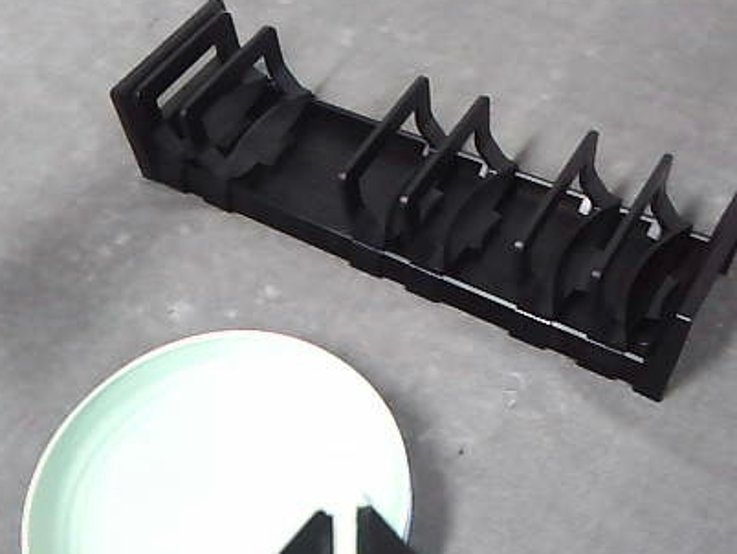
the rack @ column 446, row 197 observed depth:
54.7 centimetres
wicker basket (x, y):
not in view
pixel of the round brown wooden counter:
not found
